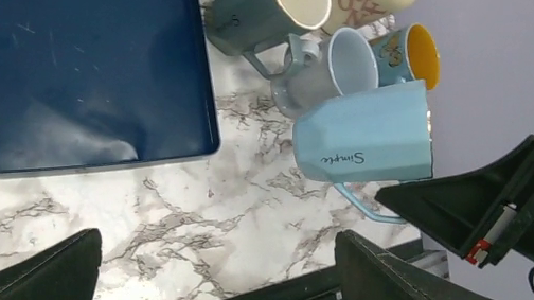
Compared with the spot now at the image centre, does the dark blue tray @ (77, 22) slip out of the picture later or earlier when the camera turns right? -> earlier
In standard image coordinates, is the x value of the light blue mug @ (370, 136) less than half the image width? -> no
